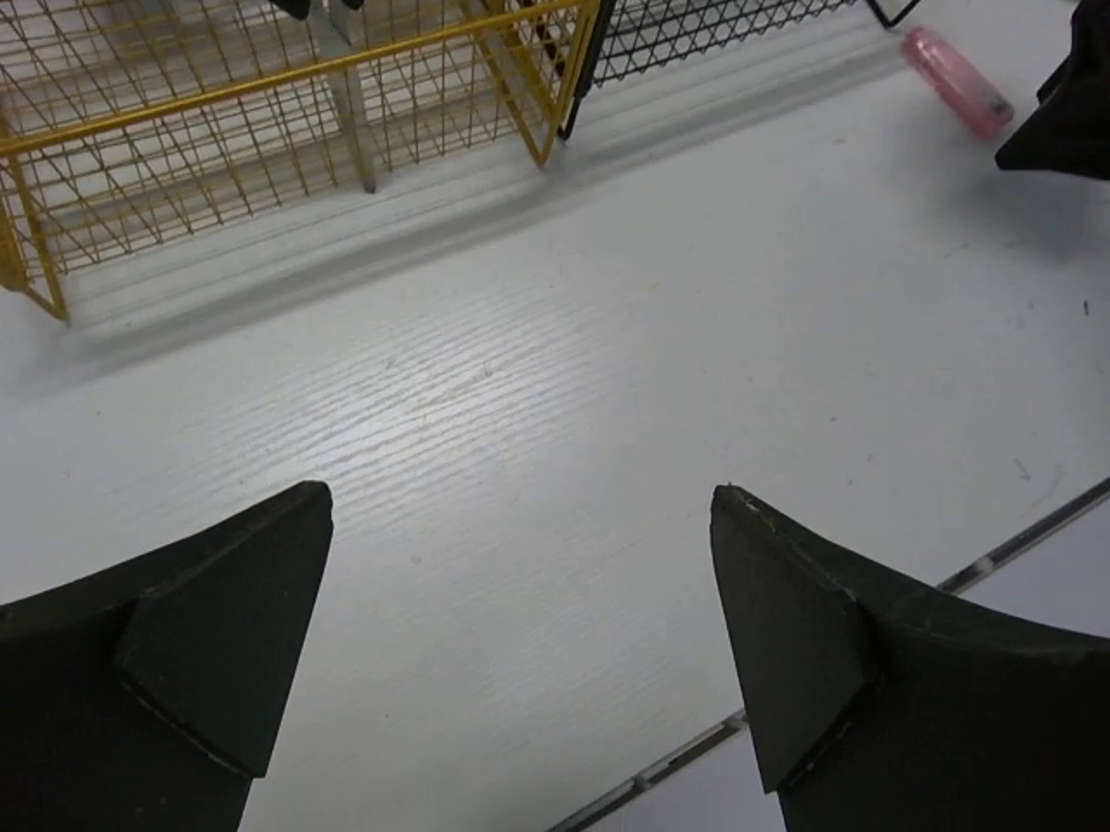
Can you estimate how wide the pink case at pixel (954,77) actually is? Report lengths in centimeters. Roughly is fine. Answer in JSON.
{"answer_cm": 3}
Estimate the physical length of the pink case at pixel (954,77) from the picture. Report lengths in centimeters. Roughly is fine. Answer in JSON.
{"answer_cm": 8}
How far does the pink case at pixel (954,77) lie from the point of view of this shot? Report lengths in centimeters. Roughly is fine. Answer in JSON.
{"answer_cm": 43}
